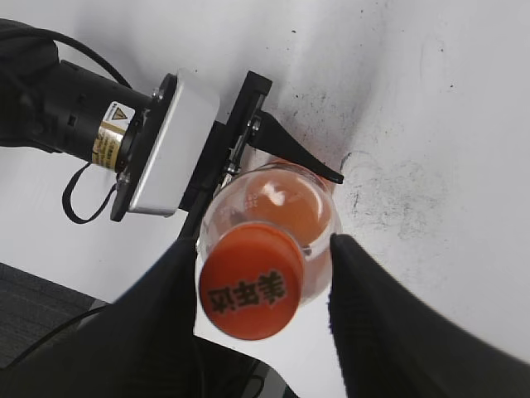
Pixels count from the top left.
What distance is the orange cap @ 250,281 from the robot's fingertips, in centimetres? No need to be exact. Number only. 1
